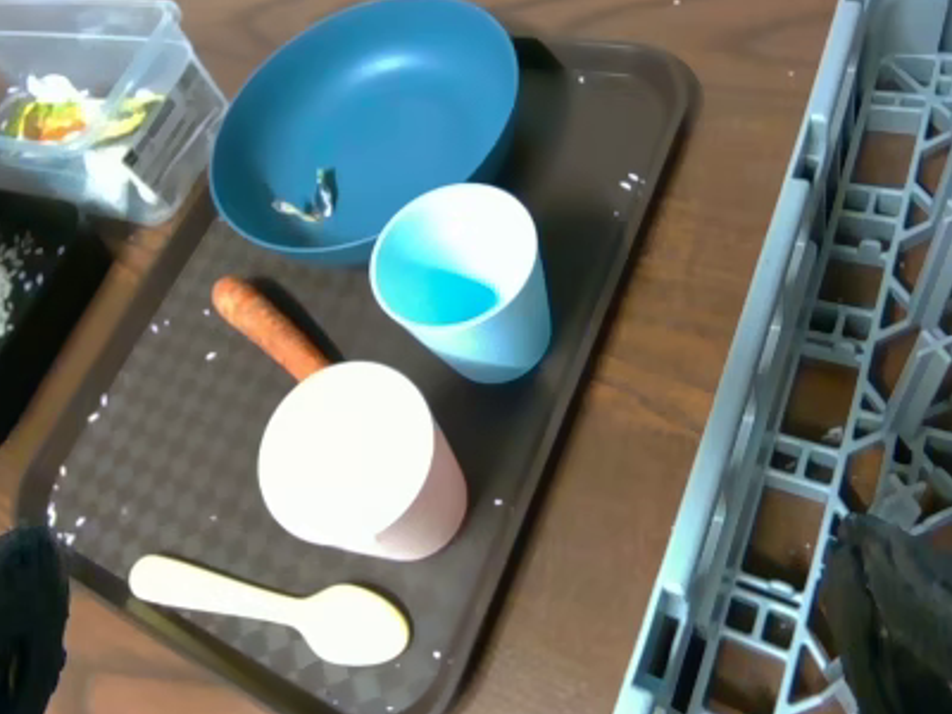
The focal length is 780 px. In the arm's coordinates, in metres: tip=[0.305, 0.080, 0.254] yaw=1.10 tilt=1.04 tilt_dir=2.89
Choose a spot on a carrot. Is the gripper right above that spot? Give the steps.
Carrot: at (243, 308)
Spot straight below the gripper: (622, 707)
Gap right in the picture ~ -0.201 m
Gap up in the picture ~ 0.217 m
Picture right, in the arm's axes = (cos(yaw), sin(yaw)) = (cos(1.10), sin(1.10)) = (0.454, 0.891)
Picture up, in the arm's axes = (-sin(yaw), cos(yaw)) = (-0.891, 0.454)
Move = gap right * picture right + gap up * picture up = -0.201 * (0.454, 0.891) + 0.217 * (-0.891, 0.454) = (-0.285, -0.081) m
Target = tip + move = (0.305, 0.080) + (-0.285, -0.081) = (0.020, -0.001) m
Distance to move = sqrt((-0.285)**2 + (-0.081)**2) = 0.296 m
Lined up (within 0.02 m)? 0.296 >= 0.02, so no
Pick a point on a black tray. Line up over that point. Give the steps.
Black tray: at (139, 486)
Spot straight below the gripper: (622, 707)
Gap right in the picture ~ -0.272 m
Gap up in the picture ~ 0.126 m
Picture right, in the arm's axes = (cos(yaw), sin(yaw)) = (cos(1.10), sin(1.10)) = (0.454, 0.891)
Picture up, in the arm's axes = (-sin(yaw), cos(yaw)) = (-0.891, 0.454)
Move = gap right * picture right + gap up * picture up = -0.272 * (0.454, 0.891) + 0.126 * (-0.891, 0.454) = (-0.236, -0.185) m
Target = tip + move = (0.305, 0.080) + (-0.236, -0.185) = (0.069, -0.105) m
Distance to move = sqrt((-0.236)**2 + (-0.185)**2) = 0.300 m
Lined up already (within 0.02 m)? 0.300 >= 0.02, so no
